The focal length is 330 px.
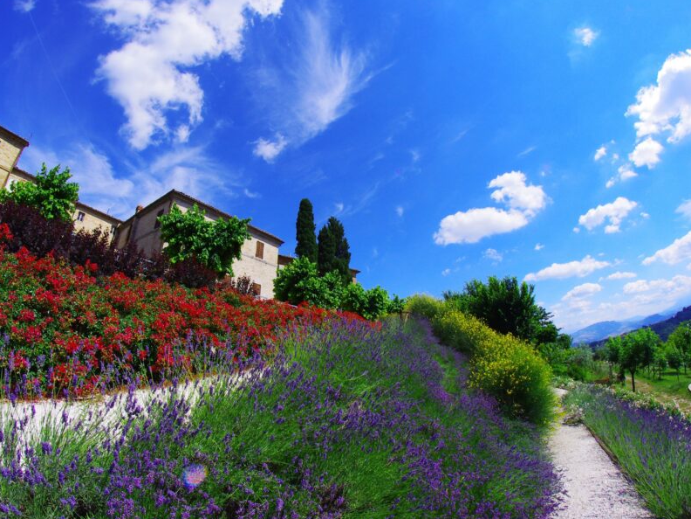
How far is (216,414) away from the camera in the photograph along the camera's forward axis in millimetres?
2047

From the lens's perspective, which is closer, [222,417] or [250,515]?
[250,515]

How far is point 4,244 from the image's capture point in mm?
5406

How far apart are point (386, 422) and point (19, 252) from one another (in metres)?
5.72

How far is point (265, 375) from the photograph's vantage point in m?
2.64

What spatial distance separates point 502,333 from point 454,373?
913cm

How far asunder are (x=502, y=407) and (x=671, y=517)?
11.2ft

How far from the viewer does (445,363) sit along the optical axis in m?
8.76

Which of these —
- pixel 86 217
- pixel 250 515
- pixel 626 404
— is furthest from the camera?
pixel 86 217

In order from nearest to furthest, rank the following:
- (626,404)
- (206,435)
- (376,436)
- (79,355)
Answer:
(206,435)
(376,436)
(79,355)
(626,404)

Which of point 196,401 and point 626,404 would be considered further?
point 626,404

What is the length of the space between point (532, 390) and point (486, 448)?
3.73 m

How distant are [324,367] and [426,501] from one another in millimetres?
1397

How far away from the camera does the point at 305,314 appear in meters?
6.89

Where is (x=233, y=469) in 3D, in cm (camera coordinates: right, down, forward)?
(-59, 110, 174)

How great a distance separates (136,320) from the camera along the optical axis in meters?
4.27

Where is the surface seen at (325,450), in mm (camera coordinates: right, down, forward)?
(-122, 1178, 2058)

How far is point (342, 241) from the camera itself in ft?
113

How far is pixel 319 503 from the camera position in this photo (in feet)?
6.42

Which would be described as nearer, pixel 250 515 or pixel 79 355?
pixel 250 515

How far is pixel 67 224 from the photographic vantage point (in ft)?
21.2

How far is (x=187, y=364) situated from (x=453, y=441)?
2635 mm

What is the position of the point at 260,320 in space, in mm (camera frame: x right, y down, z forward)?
(-1528, 1095, 5982)
